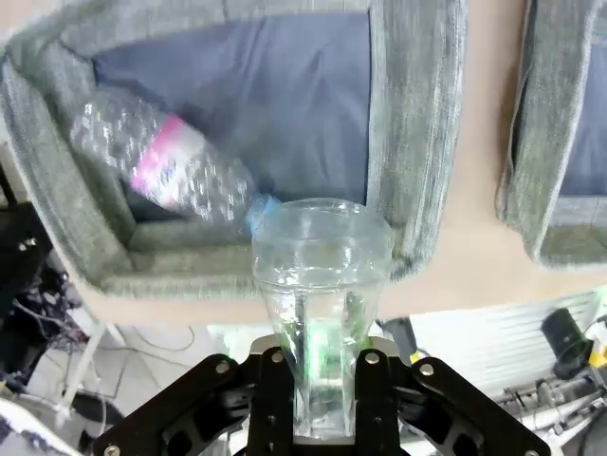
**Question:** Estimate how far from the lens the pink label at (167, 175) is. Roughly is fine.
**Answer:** ~9 inches

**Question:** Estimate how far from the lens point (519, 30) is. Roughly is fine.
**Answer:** ~8 inches

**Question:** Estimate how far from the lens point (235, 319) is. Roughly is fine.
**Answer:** ~15 inches

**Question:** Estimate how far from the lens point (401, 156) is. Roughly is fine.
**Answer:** ~10 inches

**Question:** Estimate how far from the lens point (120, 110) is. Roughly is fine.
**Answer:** ~8 inches

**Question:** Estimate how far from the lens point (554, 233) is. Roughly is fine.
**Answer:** ~11 inches

